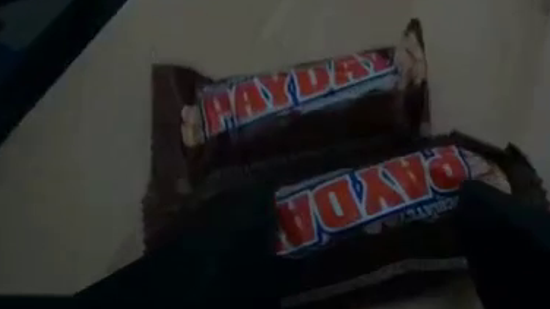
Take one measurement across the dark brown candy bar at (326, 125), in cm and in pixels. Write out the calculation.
Actual size: about 7.9 cm
Edge pixels: (152, 157), (426, 108)
Size in pixels = sqrt((426 - 152)^2 + (157 - 108)^2) = 278 px
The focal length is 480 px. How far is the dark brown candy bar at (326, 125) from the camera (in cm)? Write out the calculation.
Depth = focal length * actual size / size in pixels = 480 * 7.9 / 278 = 13.6 cm
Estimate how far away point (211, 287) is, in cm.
6.3
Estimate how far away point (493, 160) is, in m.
0.113
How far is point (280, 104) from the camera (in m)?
0.125
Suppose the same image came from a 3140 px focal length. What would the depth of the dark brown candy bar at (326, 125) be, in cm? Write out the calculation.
Depth = focal length * actual size / size in pixels = 3140 * 7.9 / 278 = 89.2 cm
